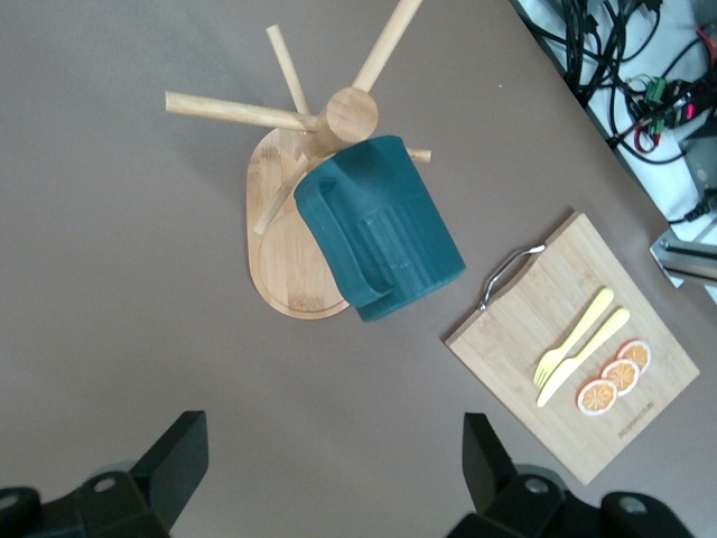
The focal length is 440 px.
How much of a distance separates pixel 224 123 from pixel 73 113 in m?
0.143

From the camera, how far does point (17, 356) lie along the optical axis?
17.94 inches

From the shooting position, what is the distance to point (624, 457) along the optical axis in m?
0.659

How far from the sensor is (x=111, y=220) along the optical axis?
0.448m

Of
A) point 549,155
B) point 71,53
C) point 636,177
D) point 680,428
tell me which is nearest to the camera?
point 71,53

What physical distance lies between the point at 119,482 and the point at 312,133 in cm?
20.9

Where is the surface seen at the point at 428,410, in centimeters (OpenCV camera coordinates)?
(8.8, 18.1, 57.2)

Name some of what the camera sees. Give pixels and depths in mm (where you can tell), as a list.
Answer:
- cup (380,228): 247 mm
- wooden peg rack (292,213)

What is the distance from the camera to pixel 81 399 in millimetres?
478

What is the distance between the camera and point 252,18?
438 mm

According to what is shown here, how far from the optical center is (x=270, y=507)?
55.2 cm

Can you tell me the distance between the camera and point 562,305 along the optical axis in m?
0.561

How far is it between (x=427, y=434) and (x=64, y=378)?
438 millimetres

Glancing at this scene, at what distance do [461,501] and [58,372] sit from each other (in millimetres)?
537

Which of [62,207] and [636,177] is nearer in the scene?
[62,207]

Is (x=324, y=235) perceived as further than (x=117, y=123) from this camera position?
No

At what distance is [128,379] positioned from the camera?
0.484 metres

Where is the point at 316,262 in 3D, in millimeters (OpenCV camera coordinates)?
(-51, -12, 492)
